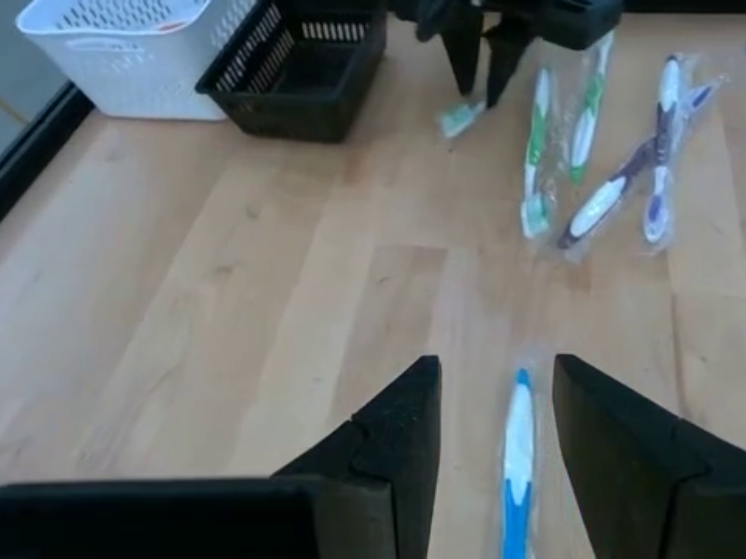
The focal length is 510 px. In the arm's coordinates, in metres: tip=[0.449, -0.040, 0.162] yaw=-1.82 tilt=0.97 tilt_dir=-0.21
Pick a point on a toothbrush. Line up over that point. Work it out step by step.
Toothbrush: pixel (516, 480)
Where the gripper would land: (487, 520)
Offset right in the image: about 0.015 m
Offset up in the image: about 0.017 m
Image right, in the arm's axes = (cos(yaw), sin(yaw)) = (cos(-1.82), sin(-1.82)) = (-0.247, -0.969)
Image up, in the arm's axes = (-sin(yaw), cos(yaw)) = (0.969, -0.247)
Move = offset right * image right + offset up * image up = 0.015 * (-0.247, -0.969) + 0.017 * (0.969, -0.247) = (0.013, -0.019) m
New position = tip + move = (0.449, -0.040) + (0.013, -0.019) = (0.462, -0.059) m
Distance to move = sqrt(0.013^2 + (-0.019)^2) = 0.023 m
Lined up before moving (within 0.02 m)? 0.023 >= 0.02, so no
